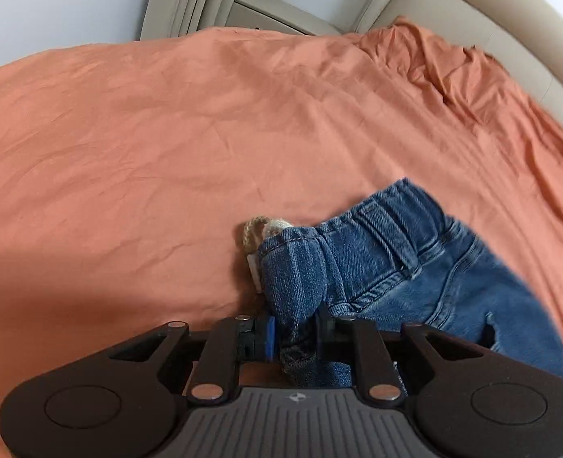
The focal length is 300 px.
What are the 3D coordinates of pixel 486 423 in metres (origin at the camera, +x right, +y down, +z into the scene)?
(0.040, 0.039, 0.040)

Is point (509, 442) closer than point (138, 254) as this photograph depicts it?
Yes

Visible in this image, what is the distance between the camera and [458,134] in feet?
1.30

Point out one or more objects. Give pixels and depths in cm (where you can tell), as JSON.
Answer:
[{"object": "beige drawstring", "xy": [254, 232]}, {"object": "orange bedspread", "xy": [173, 131], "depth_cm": 15.2}]

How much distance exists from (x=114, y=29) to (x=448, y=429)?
1239mm

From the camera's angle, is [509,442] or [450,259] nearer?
[509,442]

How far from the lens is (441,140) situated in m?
0.32

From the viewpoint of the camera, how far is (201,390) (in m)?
0.06

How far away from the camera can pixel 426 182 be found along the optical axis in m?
0.24

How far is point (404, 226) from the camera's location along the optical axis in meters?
0.18

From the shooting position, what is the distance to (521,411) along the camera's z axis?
3.9 centimetres

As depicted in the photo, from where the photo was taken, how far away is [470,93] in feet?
1.85

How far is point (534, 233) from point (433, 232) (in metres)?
0.32

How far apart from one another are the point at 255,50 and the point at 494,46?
3.124 ft

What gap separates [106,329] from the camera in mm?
106

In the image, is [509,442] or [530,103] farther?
[530,103]

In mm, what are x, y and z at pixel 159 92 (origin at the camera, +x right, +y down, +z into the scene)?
(-80, -87, 167)
